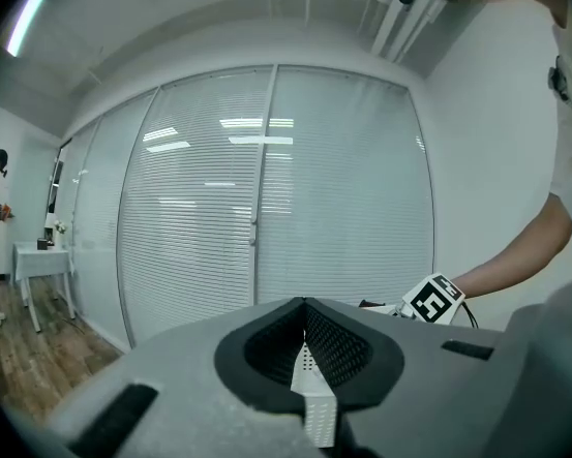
Estimate the distance from the camera to the spot at pixel column 229, row 164. In m, please.
=> 0.814
camera to the spot at pixel column 331, row 281 distance pls
In m, please.
=> 0.774
I want to know how far the spot at pixel column 373, row 210 is from the camera. In m, please.
=> 0.762
In this picture, how far from the camera is the spot at pixel column 328, row 92 in m?
=> 0.802
Estimate the camera's range to the spot at pixel column 361, row 221. In m, please.
=> 0.767
how far away is the spot at pixel column 385, row 116 from the camera in this shot
In m, please.
=> 0.767
Range to the spot at pixel column 324, row 273 in m?
=> 0.779
